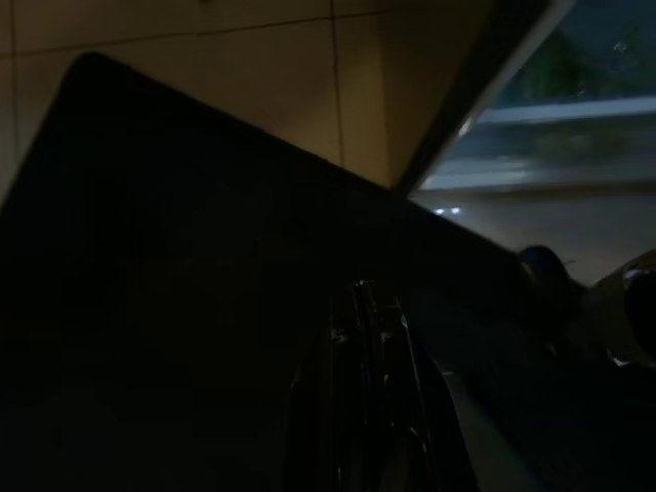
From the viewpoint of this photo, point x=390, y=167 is 66.0 cm away.
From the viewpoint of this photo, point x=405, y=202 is 66.1 cm away.
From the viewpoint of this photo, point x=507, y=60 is 24.2 cm away.
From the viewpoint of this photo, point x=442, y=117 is 35.8 cm away.
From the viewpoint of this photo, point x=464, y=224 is 66.4 cm away.
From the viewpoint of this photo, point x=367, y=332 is 8.2 cm away.
